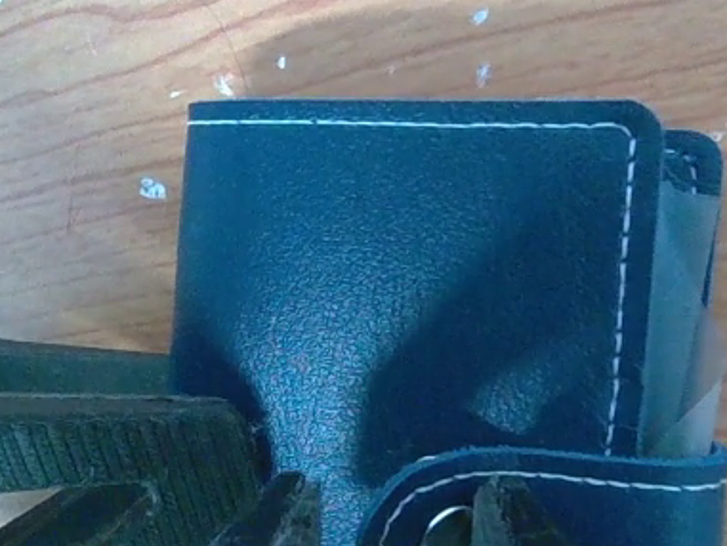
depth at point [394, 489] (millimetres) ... 93
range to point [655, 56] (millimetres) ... 101
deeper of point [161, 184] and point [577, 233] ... point [161, 184]
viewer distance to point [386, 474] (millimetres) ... 102
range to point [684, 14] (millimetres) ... 99
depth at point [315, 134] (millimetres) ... 104
